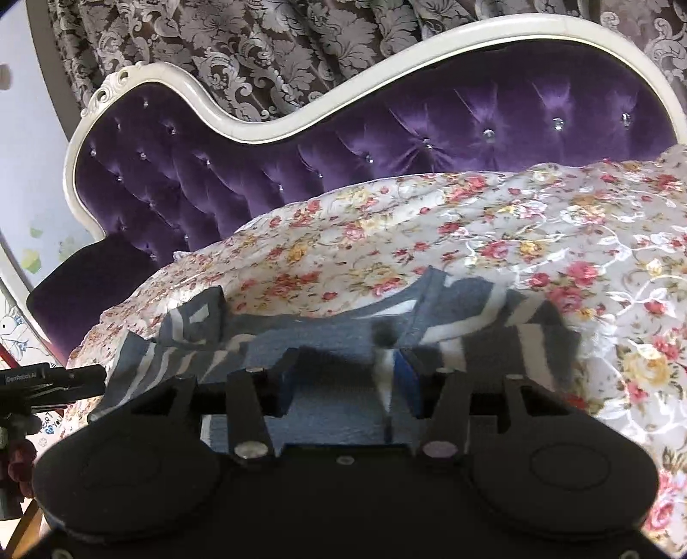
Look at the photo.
**Question:** Give the depth of the spot at pixel <408, 284> relative to the camera. In centimeters, please.
**Answer:** 24.6

**Question:** Please compute the straight-line distance between the spot at pixel <331, 190> and the spot at pixel <408, 284>. In centimeters, please.
**Answer:** 31.4

**Question:** Can you tell if the spot at pixel <412, 181> is more than 30 centimeters away from the camera? Yes or no?
**Answer:** yes

**Question:** Is the spot at pixel <71, 281> out past 40 centimeters from the camera? Yes or no?
**Answer:** yes

